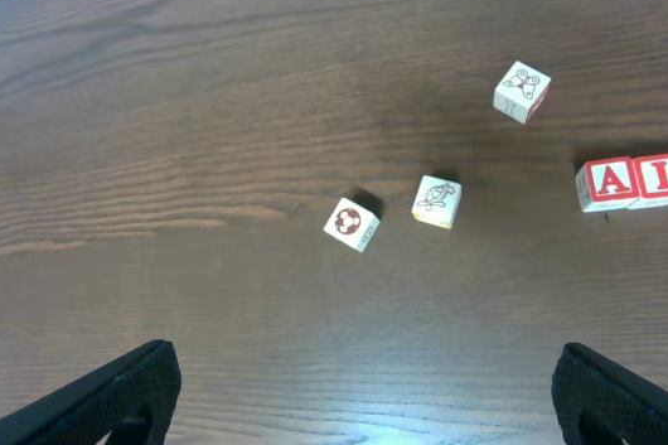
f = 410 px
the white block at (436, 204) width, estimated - 32 mm
